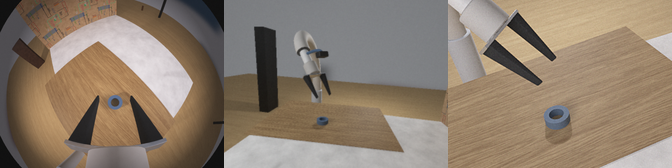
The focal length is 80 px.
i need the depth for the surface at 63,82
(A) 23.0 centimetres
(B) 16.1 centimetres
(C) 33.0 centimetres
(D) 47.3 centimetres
C

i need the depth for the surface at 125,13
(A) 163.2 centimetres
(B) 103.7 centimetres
A

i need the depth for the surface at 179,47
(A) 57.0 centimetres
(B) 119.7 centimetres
B

